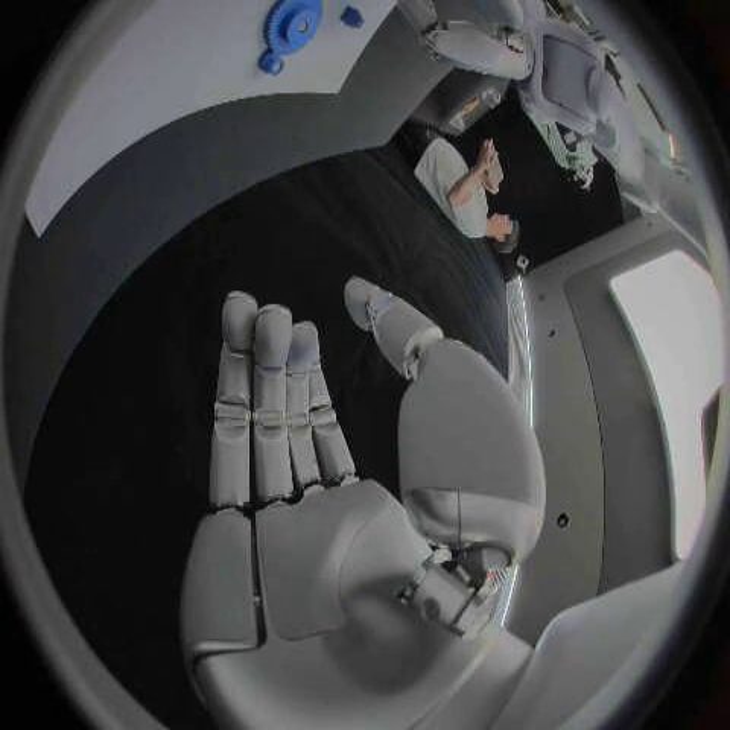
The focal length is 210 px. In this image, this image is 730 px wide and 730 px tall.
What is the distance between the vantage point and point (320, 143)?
32.7 centimetres

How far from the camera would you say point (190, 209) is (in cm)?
19.1

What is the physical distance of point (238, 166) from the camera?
210 mm

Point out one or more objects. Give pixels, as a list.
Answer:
- gear [292,23]

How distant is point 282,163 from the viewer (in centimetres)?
29.2

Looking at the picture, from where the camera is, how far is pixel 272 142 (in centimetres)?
22.7

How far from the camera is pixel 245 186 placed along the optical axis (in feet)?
0.86

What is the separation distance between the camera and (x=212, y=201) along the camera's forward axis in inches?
8.65

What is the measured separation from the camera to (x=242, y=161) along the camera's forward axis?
211 millimetres
